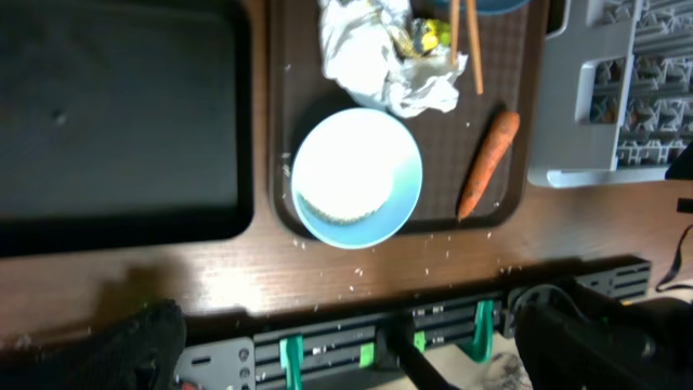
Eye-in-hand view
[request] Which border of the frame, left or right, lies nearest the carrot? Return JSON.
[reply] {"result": "right"}
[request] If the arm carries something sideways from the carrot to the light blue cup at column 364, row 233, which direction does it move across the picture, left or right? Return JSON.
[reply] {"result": "left"}
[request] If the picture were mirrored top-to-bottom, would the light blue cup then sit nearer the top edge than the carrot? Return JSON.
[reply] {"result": "yes"}
